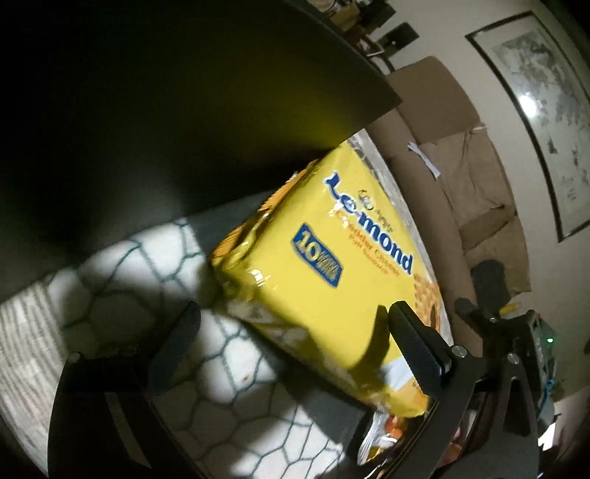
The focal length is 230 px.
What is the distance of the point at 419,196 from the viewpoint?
31.70 inches

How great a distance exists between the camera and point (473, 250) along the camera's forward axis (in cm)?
108.7

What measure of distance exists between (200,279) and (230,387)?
0.048 m

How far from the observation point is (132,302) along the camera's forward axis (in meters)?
0.065

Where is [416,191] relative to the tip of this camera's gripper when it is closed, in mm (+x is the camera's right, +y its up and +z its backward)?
(490, 221, -678)

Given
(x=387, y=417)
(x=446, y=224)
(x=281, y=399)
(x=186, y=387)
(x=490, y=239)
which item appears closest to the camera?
(x=186, y=387)

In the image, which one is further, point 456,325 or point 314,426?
point 456,325

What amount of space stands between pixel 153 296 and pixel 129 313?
0.040ft

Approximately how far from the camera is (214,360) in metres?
0.079

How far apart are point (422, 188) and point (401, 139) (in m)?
0.226

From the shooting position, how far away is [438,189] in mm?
852

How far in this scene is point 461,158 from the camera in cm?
99.9

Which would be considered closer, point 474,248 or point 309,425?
point 309,425

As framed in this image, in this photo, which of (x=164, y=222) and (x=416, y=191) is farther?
(x=416, y=191)

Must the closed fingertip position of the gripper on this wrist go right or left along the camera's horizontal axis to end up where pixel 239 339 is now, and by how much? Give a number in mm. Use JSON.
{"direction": "left", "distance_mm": 23}

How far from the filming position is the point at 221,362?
81 mm

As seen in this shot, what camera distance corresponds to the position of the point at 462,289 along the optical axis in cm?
81.5

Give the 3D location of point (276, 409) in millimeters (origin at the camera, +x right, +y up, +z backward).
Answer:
(-9, -82, -87)

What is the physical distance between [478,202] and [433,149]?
0.421 metres

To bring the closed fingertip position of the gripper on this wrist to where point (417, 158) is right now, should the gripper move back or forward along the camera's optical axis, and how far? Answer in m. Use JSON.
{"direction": "forward", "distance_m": 0.693}

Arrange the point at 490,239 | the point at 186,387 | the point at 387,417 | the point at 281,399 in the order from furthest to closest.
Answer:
the point at 490,239 > the point at 387,417 > the point at 281,399 > the point at 186,387

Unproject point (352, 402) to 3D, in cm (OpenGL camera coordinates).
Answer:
(3.9, -11.1, -12.1)

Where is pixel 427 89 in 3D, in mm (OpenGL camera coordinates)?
(848, 942, -1029)

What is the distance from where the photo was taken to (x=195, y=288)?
85 millimetres

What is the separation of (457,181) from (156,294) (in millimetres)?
1428

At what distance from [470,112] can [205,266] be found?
5.200 ft

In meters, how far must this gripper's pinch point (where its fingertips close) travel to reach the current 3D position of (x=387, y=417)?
0.143
